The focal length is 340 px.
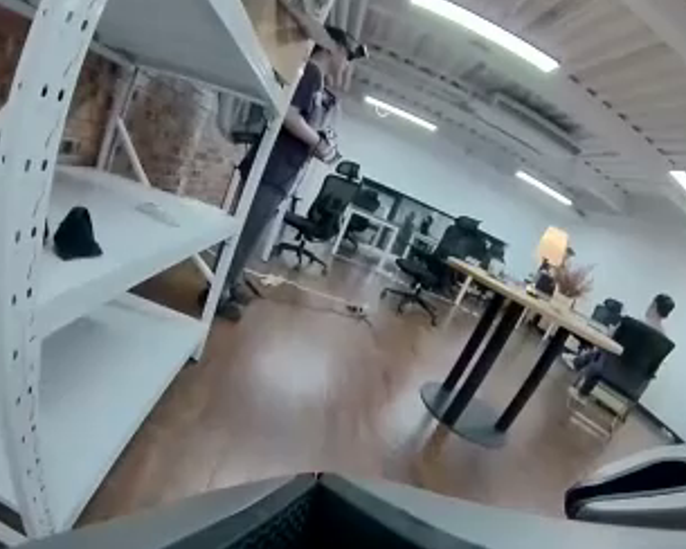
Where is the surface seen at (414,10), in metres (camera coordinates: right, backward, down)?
(0.703, -2.787, -2.517)

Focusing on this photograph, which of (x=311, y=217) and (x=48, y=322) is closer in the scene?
(x=48, y=322)

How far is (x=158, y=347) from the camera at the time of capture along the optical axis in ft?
3.145

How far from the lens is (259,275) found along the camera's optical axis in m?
2.561

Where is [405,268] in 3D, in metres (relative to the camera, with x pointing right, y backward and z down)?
(0.616, -3.303, -0.058)

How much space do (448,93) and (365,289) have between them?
2.996m

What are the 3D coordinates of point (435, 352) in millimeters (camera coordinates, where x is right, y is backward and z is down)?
(736, -2617, 612)

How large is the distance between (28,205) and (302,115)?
1.464 m

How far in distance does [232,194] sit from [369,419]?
2.364m

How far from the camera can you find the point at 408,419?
1.516m

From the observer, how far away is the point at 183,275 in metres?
1.995

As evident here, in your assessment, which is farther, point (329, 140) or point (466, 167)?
point (466, 167)

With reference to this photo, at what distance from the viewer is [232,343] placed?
1536 millimetres

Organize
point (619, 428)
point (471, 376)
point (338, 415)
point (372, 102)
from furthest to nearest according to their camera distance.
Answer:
1. point (372, 102)
2. point (619, 428)
3. point (471, 376)
4. point (338, 415)

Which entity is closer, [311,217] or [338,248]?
[311,217]

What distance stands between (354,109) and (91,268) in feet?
17.297

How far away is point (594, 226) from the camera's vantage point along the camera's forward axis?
187.22 inches

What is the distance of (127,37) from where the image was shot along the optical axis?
0.663m

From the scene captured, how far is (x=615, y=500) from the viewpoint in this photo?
14.9 centimetres

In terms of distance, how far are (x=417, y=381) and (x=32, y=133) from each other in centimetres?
204.1

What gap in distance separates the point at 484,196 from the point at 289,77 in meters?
4.704

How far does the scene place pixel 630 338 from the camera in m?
2.219

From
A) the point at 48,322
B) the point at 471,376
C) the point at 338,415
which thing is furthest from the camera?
the point at 471,376
